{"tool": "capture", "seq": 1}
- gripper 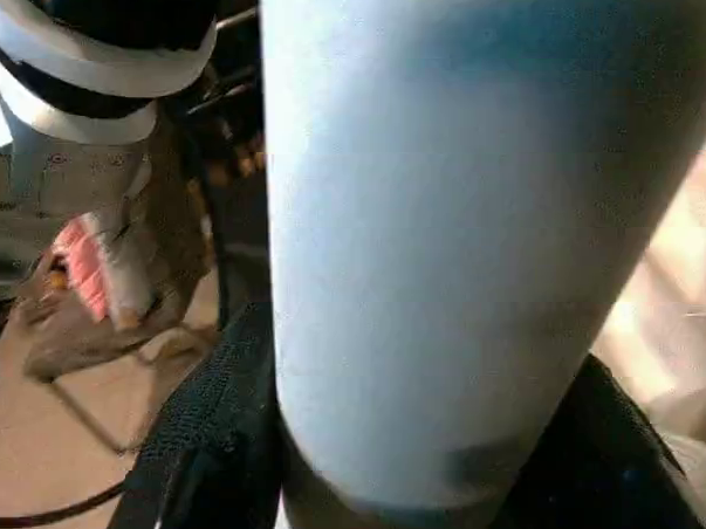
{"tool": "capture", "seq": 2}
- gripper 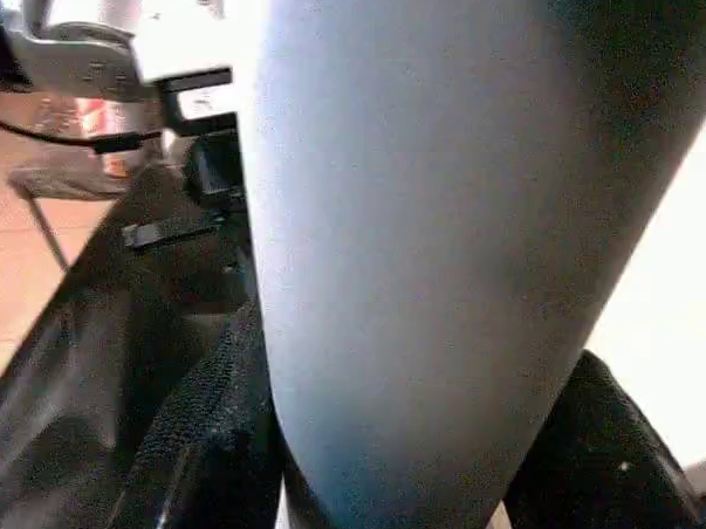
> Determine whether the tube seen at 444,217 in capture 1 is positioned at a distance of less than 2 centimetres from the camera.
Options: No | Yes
No
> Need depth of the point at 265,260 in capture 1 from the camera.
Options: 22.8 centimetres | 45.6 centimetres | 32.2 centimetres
45.6 centimetres
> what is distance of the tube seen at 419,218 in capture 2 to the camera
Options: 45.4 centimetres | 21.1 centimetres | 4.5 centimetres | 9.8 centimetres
4.5 centimetres
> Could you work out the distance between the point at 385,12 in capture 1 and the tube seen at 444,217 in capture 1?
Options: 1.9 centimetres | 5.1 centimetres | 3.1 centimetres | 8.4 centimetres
1.9 centimetres
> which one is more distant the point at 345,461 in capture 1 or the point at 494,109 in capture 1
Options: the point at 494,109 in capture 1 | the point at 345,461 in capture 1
the point at 345,461 in capture 1
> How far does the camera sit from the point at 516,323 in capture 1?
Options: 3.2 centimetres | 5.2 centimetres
5.2 centimetres
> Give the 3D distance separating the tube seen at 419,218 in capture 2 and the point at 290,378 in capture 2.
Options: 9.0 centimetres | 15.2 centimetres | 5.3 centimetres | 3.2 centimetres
3.2 centimetres
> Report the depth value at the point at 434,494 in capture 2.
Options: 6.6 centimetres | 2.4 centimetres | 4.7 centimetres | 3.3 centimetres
6.6 centimetres
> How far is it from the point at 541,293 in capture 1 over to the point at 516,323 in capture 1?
0.4 centimetres
